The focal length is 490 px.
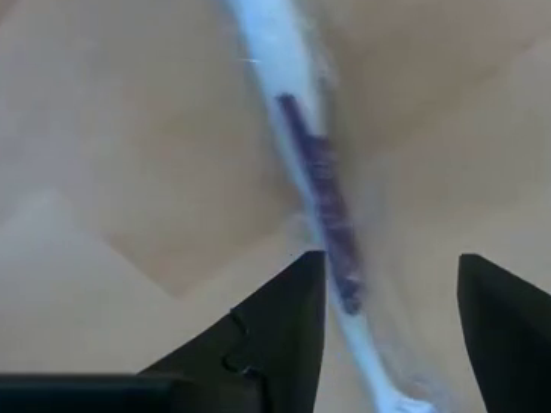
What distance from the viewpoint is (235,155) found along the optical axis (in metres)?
0.122

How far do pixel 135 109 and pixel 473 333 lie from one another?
0.088 meters

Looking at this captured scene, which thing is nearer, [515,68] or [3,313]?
[515,68]

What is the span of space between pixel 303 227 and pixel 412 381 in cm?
7.0

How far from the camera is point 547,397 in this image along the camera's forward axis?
60mm

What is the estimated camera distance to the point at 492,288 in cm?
7.9

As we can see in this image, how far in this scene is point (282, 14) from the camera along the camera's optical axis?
0.101 m

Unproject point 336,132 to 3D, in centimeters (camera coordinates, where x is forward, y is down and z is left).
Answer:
(11.7, -1.8, -1.5)

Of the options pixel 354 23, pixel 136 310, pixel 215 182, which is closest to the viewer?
pixel 354 23

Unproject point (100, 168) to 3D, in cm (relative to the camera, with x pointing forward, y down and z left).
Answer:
(12.6, -0.9, 4.2)

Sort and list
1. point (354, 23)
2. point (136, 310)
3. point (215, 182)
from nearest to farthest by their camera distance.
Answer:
point (354, 23) → point (215, 182) → point (136, 310)

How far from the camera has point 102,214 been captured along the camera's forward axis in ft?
0.435

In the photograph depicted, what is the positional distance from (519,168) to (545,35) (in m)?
0.033

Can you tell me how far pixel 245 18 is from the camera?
0.102m

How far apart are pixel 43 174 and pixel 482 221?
0.113 m

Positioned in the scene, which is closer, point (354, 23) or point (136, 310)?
point (354, 23)

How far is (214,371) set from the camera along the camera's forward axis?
6.0 centimetres

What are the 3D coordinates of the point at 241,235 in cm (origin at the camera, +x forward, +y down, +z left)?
(13.3, 0.8, 0.9)

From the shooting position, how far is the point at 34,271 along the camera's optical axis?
0.469 ft

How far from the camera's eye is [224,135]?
0.392 feet

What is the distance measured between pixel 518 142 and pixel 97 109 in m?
0.101

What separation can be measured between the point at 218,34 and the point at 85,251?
0.229ft

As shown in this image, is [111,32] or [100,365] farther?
[100,365]
